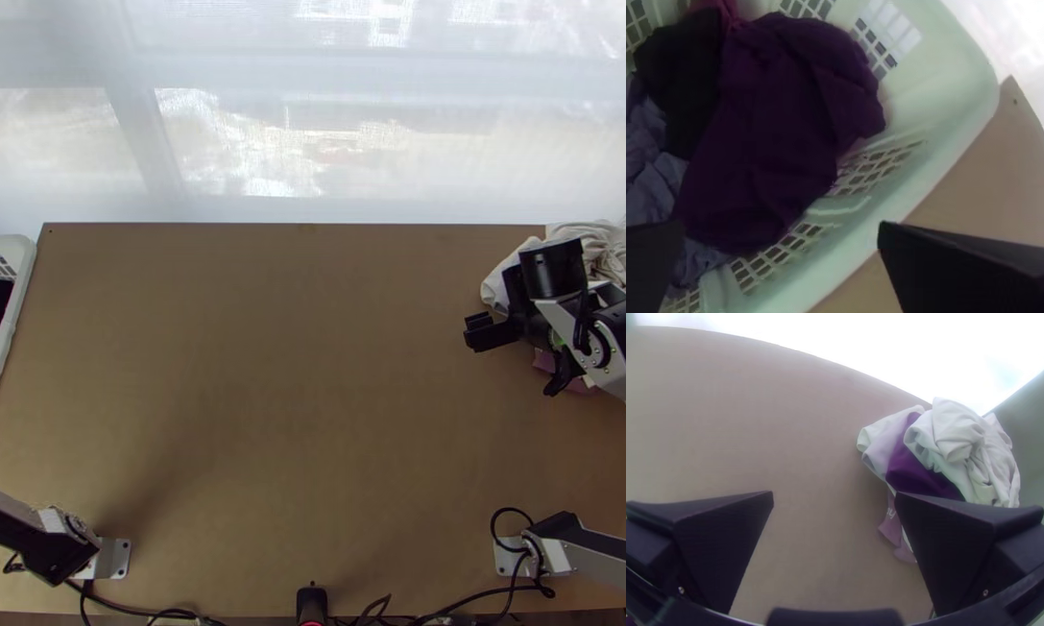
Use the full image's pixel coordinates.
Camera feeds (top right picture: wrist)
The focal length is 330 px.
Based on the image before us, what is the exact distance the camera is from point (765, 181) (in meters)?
0.373

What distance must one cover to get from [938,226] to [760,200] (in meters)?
0.196

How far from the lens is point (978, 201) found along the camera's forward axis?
0.297 m

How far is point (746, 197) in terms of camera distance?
1.199ft

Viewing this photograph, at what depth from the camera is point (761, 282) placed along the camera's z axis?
0.248 m

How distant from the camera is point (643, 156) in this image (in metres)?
0.402

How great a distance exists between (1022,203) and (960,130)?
0.126 meters

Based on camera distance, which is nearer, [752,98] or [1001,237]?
[1001,237]

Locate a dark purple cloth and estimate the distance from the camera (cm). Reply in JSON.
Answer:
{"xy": [779, 121], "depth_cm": 38.2}

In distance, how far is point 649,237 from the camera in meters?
0.078

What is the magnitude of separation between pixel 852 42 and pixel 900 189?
23.6cm

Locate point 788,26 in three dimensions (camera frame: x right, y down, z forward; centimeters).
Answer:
(-5.7, -16.9, 40.4)

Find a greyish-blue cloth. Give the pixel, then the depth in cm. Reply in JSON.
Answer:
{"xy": [631, 168], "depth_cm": 39.1}

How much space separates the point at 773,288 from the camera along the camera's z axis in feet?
0.721

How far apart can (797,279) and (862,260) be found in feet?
0.155

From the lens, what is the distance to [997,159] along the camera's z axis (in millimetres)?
316

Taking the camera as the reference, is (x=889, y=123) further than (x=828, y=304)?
Yes

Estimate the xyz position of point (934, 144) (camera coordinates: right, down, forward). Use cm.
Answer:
(8.7, -1.0, 28.2)

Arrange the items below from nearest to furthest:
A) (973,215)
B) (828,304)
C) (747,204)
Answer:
(828,304), (973,215), (747,204)

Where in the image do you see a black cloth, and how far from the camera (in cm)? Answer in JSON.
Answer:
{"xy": [682, 72], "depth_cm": 39.8}
